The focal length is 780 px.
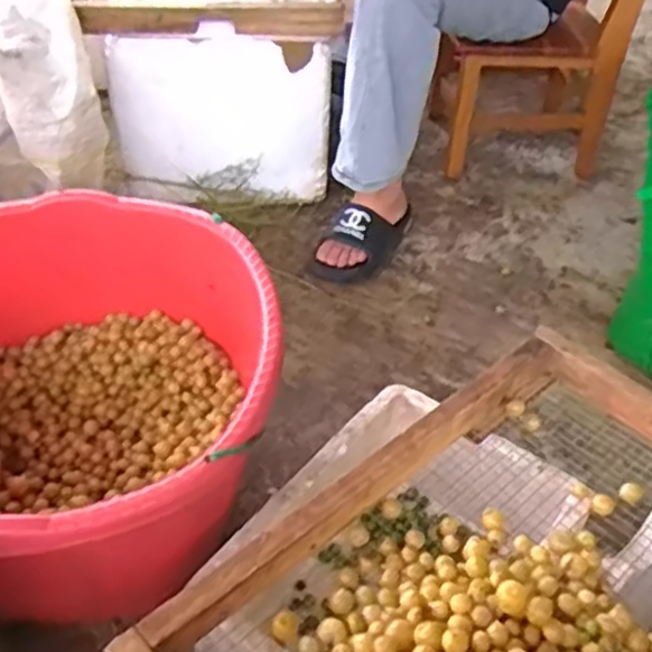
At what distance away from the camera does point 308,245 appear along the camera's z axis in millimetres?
1357

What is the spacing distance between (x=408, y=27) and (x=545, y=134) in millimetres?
635

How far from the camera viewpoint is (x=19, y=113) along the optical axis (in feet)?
3.495

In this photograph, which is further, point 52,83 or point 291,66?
point 291,66

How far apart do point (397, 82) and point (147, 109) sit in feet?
1.437

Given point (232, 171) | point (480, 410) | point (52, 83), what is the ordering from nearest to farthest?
point (480, 410)
point (52, 83)
point (232, 171)

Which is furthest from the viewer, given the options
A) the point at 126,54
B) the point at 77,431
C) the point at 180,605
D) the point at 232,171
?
the point at 232,171

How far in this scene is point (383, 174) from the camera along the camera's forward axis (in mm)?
1198

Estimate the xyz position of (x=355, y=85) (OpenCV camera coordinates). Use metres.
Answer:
(0.041, -0.334, 1.084)

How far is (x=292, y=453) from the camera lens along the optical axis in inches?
40.70

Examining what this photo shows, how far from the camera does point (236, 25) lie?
3.921 feet

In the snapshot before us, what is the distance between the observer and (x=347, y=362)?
1.137 meters

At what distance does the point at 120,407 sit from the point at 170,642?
0.469m

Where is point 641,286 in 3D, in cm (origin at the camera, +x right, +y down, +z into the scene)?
(41.1, -5.2, 101.8)

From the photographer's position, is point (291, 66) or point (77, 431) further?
point (291, 66)

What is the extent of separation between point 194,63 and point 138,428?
0.627 meters

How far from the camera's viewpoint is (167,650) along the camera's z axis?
493mm

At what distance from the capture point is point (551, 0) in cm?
132.2

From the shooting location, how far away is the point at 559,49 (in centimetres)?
138.0

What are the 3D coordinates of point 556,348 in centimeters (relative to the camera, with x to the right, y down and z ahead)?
(20.6, 2.0, 70.1)

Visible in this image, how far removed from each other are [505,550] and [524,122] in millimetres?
1202

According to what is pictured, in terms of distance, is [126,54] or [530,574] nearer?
[530,574]

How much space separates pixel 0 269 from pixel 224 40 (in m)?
0.525
